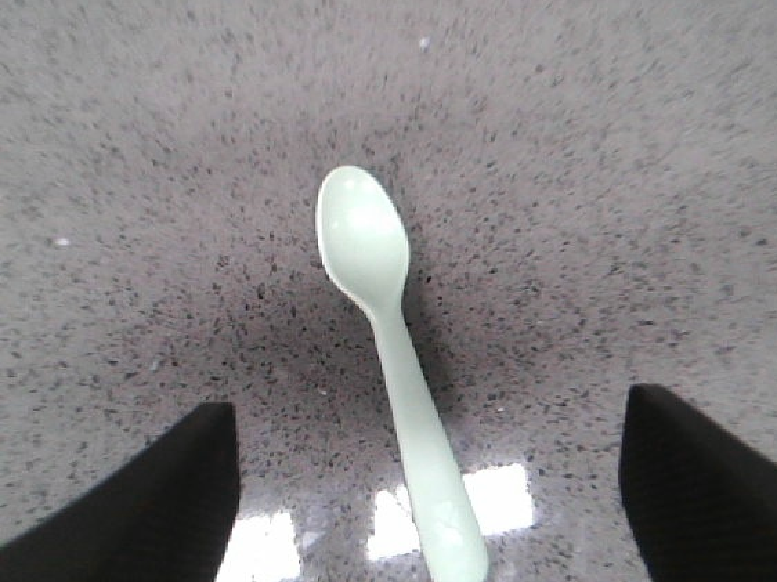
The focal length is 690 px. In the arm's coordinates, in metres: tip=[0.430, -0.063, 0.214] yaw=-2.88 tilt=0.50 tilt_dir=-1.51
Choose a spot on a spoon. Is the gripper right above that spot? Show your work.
Spoon: at (361, 232)
Going straight down, the gripper lands at: (376, 387)
Offset right in the picture: about -0.007 m
Offset up in the picture: about 0.058 m
Picture right, in the arm's axes = (cos(yaw), sin(yaw)) = (cos(-2.88), sin(-2.88)) = (-0.966, -0.259)
Picture up, in the arm's axes = (-sin(yaw), cos(yaw)) = (0.259, -0.966)
Move = offset right * picture right + offset up * picture up = -0.007 * (-0.966, -0.259) + 0.058 * (0.259, -0.966) = (0.022, -0.054) m
Target = tip + move = (0.430, -0.063) + (0.022, -0.054) = (0.452, -0.117) m
Distance to move = sqrt(0.022^2 + (-0.054)^2) = 0.058 m
Lined up (within 0.02 m)? 0.058 >= 0.02, so no
